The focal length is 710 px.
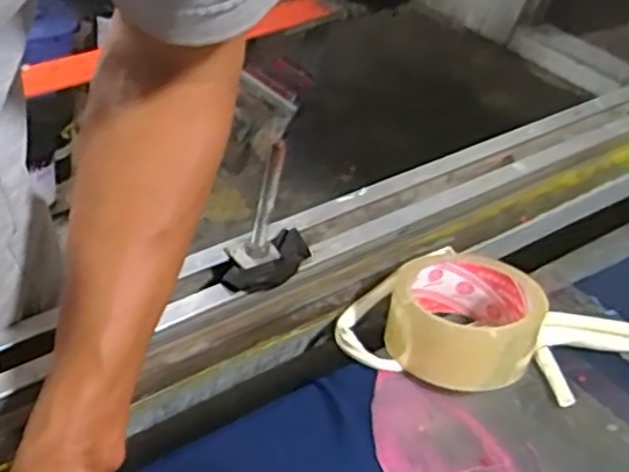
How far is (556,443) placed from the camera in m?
0.501

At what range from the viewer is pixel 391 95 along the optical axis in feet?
6.286

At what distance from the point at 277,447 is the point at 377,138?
4.889ft

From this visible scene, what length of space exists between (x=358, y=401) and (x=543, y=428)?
4.82 inches

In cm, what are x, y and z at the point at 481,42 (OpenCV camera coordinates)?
(46.0, -56.2, 238.5)

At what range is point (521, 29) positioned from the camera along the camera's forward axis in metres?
2.627

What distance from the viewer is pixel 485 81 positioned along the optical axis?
87.14 inches

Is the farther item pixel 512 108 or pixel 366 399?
pixel 512 108

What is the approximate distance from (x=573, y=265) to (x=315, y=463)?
1.040ft

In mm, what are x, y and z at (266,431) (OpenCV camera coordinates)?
(-30, 120, 434)

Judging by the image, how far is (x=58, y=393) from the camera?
35.1 cm

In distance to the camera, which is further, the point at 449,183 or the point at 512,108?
the point at 512,108

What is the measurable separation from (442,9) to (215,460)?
2.244m

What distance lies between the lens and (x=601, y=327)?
1.923ft

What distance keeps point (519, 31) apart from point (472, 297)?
223.9 centimetres

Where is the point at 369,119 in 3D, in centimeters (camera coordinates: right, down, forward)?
(11.4, -28.2, 189.4)

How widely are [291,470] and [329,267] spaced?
0.184 metres

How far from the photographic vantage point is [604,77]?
8.249ft

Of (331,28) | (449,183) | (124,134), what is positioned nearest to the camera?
(124,134)

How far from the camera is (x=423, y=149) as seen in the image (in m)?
1.811

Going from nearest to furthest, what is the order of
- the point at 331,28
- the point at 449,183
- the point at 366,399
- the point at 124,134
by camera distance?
the point at 124,134 → the point at 366,399 → the point at 449,183 → the point at 331,28

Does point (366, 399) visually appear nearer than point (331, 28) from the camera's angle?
Yes

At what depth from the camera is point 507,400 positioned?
522mm
